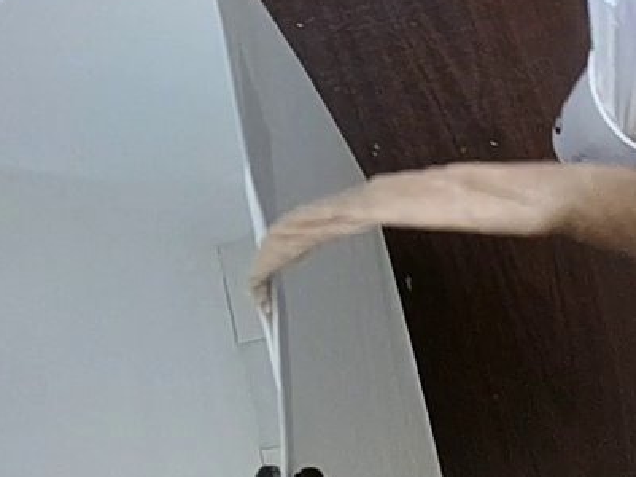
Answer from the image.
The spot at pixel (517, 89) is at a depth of 40 centimetres.
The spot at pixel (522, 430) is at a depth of 36 centimetres.
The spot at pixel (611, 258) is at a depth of 38 centimetres.
